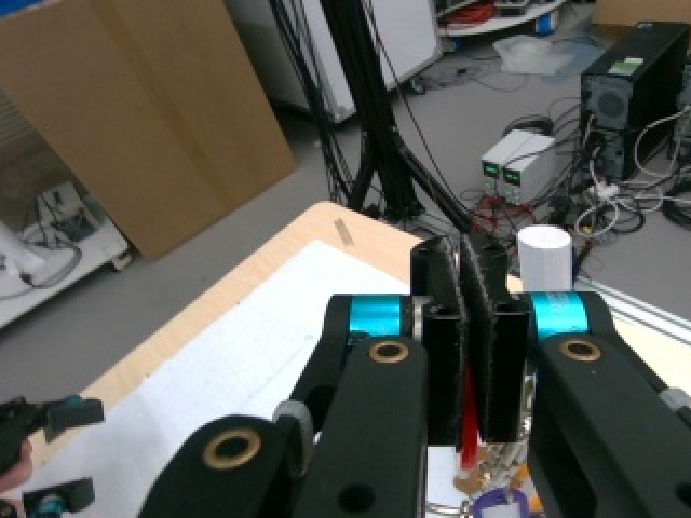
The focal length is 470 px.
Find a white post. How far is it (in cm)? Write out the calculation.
Location: (545, 255)
Endpoints: (519, 257), (573, 257)
Span in pixels = 573 - 519 = 54 px
Physical span ≈ 2.0 cm
Depth = focal length * physical span / span in pixels = 470 * 2.0 / 54 = 17.4 cm
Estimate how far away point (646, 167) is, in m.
1.54
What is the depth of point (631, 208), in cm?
141.5
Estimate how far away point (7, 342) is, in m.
1.73
